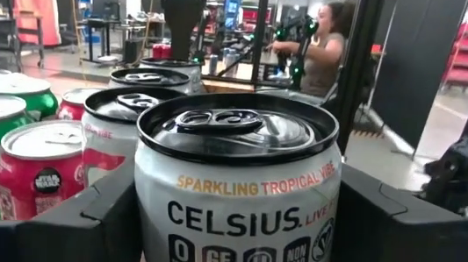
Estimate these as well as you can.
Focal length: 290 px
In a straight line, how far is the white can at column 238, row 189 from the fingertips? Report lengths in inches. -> approx. 2 in
